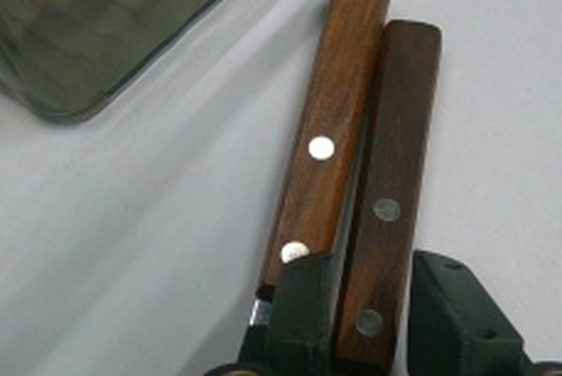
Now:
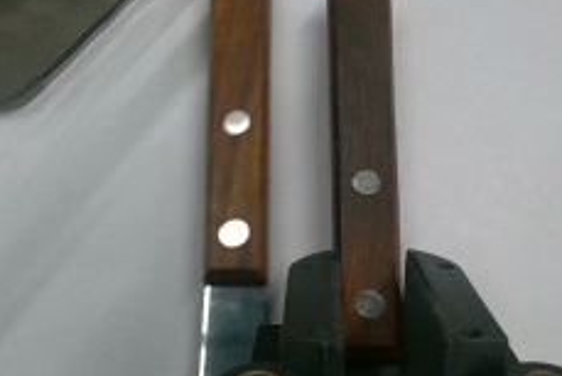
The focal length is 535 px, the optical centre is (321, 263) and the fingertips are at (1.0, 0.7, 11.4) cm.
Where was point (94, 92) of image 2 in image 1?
[156, 110]
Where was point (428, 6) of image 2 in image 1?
[482, 44]
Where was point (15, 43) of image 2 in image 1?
[85, 60]
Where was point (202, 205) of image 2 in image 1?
[268, 225]
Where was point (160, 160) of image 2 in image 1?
[216, 179]
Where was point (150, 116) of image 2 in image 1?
[211, 136]
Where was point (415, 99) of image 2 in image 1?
[469, 132]
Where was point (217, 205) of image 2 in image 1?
[284, 227]
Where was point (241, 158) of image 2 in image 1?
[318, 183]
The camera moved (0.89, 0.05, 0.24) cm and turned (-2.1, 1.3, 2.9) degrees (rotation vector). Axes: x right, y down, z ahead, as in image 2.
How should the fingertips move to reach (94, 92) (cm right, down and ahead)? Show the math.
Match in image 1: (156, 110)
Lens distortion: small
Corrected for the turn = (156, 110) rotated by (2.1, -1.3, -2.9) degrees = (133, 96)
Disparity in x = 133 - 94 = 39 px
Pixels from centre = 133 - 321 = -188 px
Depth = (focal length · move right - pixels from centre · move ahead) / disparity = (535 · 0.89 - (-188) · 0.24) / 39 = (476.15 - (-45.12)) / 39 = 521.27 / 39 = 13.4 cm
Right of the camera = (x - centre x) · depth / focal length = (94 - 321) · 13.4 / 535 = -5.7 cm
Down from the camera = (y - centre y) · depth / focal length = (92 - 263) · 13.4 / 535 = -4.3 cm
Offset = (right, down, depth) - fingertips = (-5.7, -4.3, 13.4) - (1.0, 0.7, 11.4) = (-6.7, -5.0, 2.0) cm
Would the fingertips close on that exact spot? no
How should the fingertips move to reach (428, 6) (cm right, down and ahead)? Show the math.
Match in image 1: (482, 44)
Lens distortion: small
Corrected for the turn = (482, 44) rotated by (2.1, -1.3, -2.9) degrees = (459, 15)
Disparity in x = 459 - 428 = 31 px
Pixels from centre = 459 - 321 = 138 px
Depth = (focal length · move right - pixels from centre · move ahead) / disparity = (535 · 0.89 - 138 · 0.24) / 31 = (476.15 - 33.12) / 31 = 443.03 / 31 = 14.3 cm
Right of the camera = (x - centre x) · depth / focal length = (428 - 321) · 14.3 / 535 = 2.9 cm
Down from the camera = (y - centre y) · depth / focal length = (6 - 263) · 14.3 / 535 = -6.9 cm
Offset = (right, down, depth) - fingertips = (2.9, -6.9, 14.3) - (1.0, 0.7, 11.4) = (1.9, -7.6, 2.9) cm
Would the fingertips close on that exact spot? no
